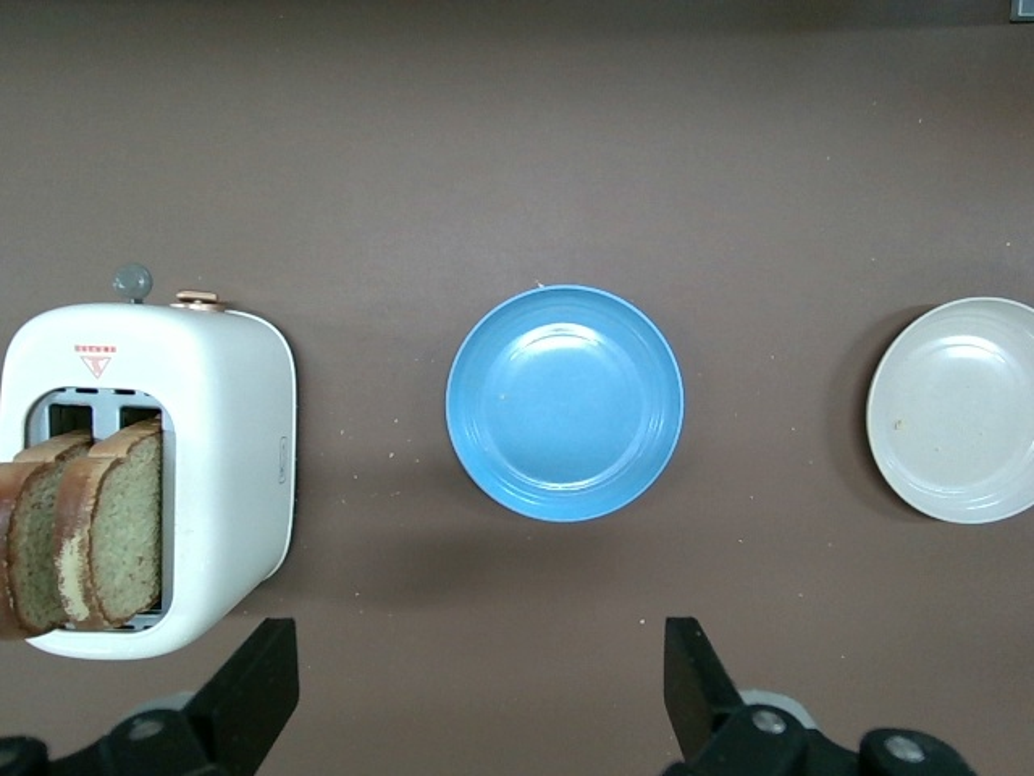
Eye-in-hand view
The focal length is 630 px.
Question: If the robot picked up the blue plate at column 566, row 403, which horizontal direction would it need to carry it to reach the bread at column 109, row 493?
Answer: left

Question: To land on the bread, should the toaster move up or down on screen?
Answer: down

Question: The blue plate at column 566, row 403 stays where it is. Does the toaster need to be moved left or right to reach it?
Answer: right

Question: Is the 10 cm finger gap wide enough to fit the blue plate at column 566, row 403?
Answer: No

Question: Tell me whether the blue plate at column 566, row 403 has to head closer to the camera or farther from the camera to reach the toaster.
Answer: closer

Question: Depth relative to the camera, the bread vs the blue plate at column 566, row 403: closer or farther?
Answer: closer

